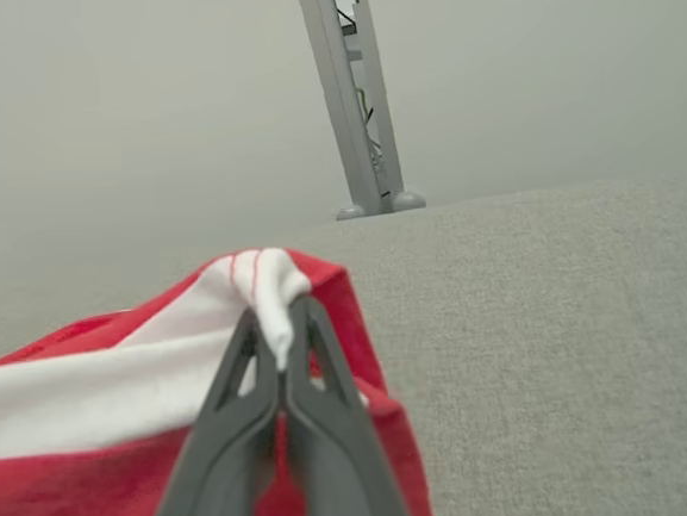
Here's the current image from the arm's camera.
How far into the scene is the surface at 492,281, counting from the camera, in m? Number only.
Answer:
0.330
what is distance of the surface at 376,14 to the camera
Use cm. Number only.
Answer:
60.0
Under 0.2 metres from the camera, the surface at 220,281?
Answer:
Yes
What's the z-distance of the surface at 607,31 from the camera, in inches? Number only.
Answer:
23.0
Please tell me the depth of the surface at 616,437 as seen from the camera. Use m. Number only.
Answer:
0.233
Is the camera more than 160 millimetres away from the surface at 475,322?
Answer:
Yes
